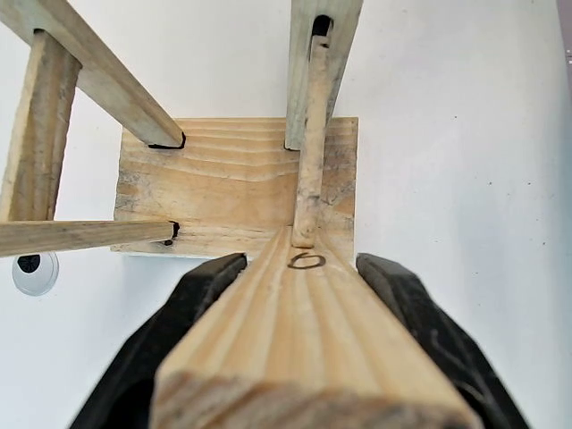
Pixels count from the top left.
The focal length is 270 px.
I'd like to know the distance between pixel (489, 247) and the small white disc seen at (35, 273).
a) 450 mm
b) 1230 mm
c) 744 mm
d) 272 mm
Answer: a
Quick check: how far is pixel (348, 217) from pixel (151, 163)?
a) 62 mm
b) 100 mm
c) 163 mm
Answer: c
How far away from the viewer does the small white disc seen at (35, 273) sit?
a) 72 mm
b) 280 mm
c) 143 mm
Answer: b
